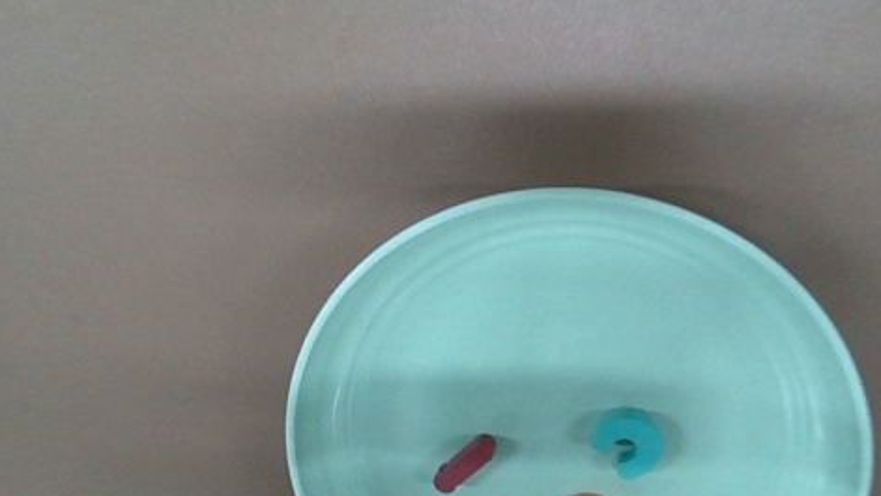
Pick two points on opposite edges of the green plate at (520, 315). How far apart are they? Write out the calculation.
Actual size ≈ 19.4 cm
Edges: (288, 443), (870, 443)
Apparent size = 870 − 288 = 582 px
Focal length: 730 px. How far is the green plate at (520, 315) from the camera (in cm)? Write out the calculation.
Depth = focal length × actual size / apparent size = 730 × 19.4 / 582 = 24.3 cm
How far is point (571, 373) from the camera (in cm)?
25.5
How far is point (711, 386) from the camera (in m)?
0.250
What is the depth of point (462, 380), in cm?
26.1
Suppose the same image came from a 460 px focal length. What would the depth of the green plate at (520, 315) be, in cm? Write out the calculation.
Depth = focal length × actual size / apparent size = 460 × 19.4 / 582 = 15.3 cm
